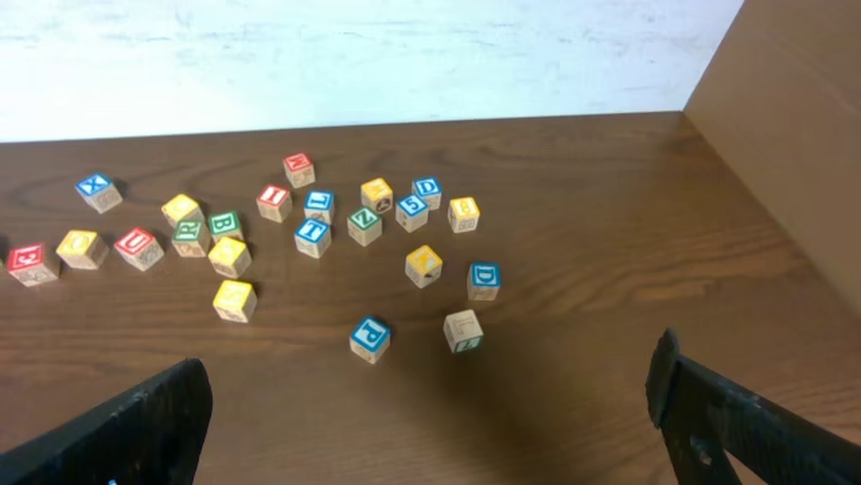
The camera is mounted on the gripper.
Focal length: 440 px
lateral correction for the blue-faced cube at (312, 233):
Left
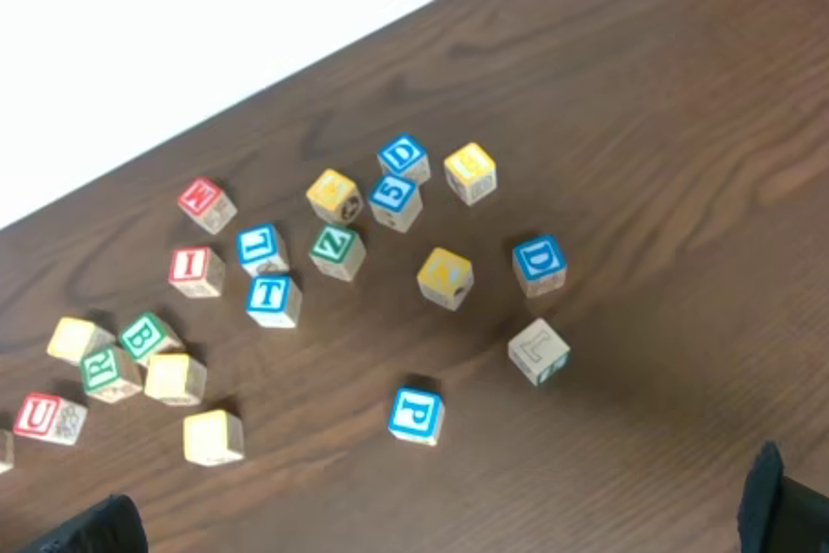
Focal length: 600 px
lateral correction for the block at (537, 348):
Right
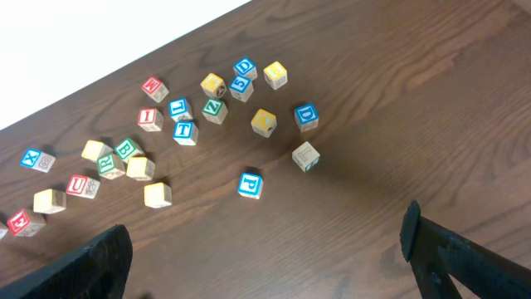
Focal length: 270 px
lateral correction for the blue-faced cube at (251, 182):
Left
